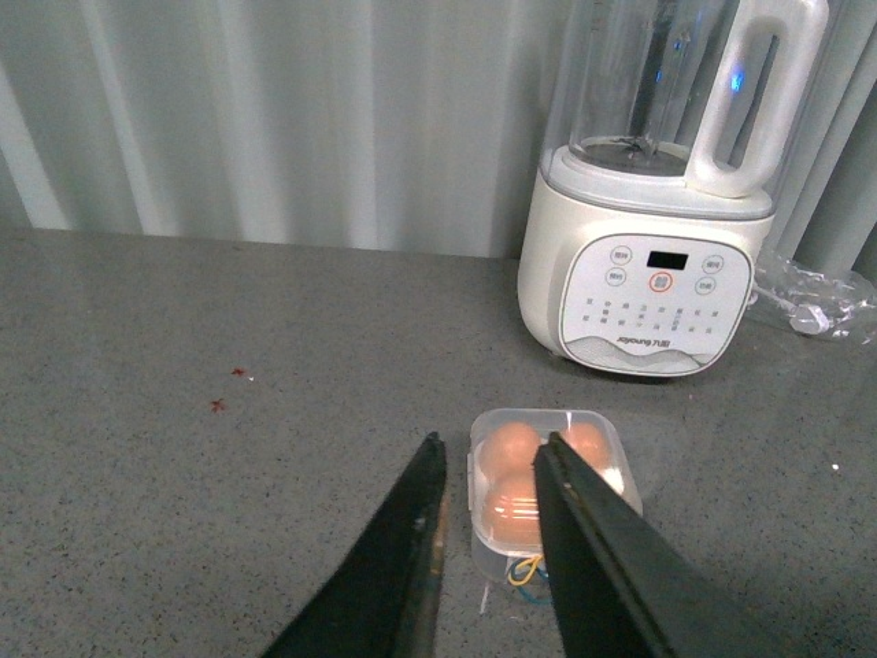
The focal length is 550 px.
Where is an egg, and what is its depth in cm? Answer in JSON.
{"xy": [510, 448], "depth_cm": 34.8}
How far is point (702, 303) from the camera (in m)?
0.445
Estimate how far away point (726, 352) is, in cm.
56.9
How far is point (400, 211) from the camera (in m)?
0.704
